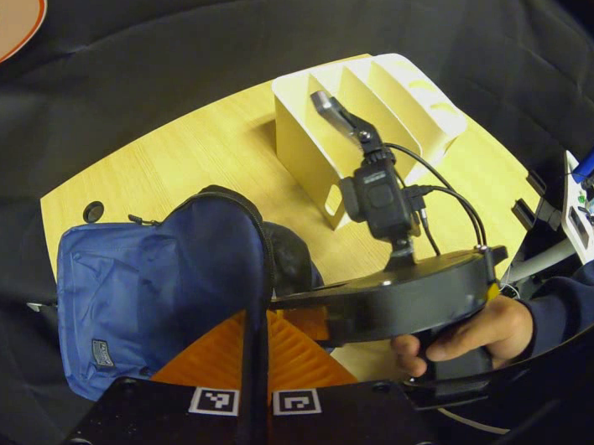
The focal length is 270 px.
(1) How much distance separates the camera from pixel 187,166?
Solution: 20.6 inches.
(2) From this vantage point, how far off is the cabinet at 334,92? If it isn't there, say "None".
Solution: None
